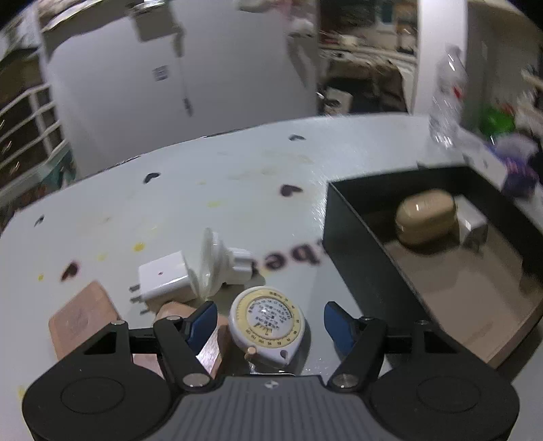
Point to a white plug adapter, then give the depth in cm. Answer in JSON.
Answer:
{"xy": [166, 280], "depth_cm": 18.2}

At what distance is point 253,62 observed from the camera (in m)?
0.814

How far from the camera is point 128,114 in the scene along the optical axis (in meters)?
0.790

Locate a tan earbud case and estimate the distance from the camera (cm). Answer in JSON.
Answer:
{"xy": [426, 217], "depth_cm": 19.5}

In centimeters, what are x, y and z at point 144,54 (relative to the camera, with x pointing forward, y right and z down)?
(64.9, -47.0, -72.4)

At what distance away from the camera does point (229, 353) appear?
161 millimetres

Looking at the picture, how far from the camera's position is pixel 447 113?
36.9cm

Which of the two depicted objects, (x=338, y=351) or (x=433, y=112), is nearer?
(x=338, y=351)

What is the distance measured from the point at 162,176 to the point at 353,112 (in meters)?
0.968

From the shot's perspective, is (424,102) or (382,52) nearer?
(424,102)

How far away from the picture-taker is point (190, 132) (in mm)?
939

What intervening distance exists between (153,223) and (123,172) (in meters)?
0.198

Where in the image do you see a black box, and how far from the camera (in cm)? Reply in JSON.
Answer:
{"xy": [353, 234], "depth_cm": 16.6}

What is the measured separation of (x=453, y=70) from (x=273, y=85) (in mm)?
780

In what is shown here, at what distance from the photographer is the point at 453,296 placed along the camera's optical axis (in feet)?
0.585

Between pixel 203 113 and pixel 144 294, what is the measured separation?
0.952 metres

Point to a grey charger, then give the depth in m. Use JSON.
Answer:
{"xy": [472, 221], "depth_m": 0.203}

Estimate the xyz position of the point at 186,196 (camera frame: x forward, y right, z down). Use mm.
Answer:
(307, -108, -65)

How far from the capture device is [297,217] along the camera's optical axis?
0.265 metres

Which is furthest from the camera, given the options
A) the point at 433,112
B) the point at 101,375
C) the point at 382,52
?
the point at 382,52

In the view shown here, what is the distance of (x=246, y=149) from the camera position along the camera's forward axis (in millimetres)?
392
